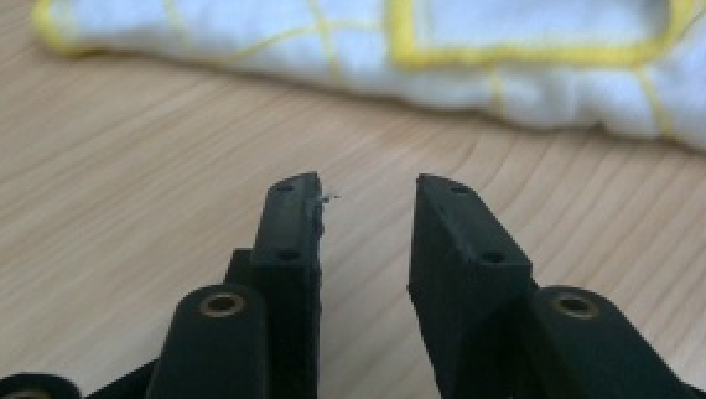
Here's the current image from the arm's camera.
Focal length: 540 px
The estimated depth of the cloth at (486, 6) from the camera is 17.4 cm.
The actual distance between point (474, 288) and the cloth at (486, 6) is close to 12.7 cm.
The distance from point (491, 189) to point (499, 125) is 2.6 cm.
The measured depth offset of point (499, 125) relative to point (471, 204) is 8.7 cm.
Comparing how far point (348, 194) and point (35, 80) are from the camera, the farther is point (35, 80).
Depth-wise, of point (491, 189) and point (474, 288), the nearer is point (474, 288).
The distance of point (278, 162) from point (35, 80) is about 9.9 cm.
